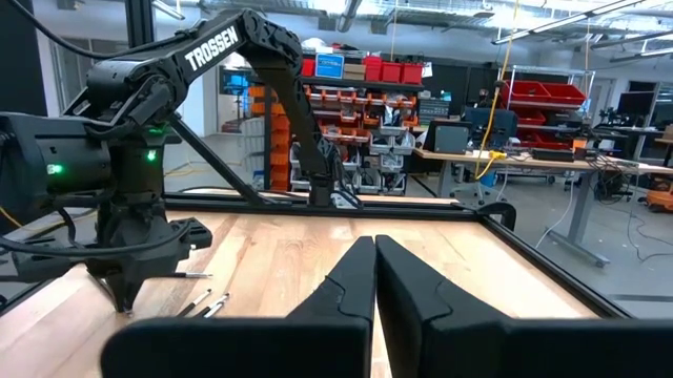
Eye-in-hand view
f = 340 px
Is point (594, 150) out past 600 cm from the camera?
No.

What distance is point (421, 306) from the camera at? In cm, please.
6.3 cm.

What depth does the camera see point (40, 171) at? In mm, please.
251 mm.

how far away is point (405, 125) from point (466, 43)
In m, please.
3.299 m.

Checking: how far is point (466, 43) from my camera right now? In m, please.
4.786 m.

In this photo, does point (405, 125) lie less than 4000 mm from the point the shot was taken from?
Yes.

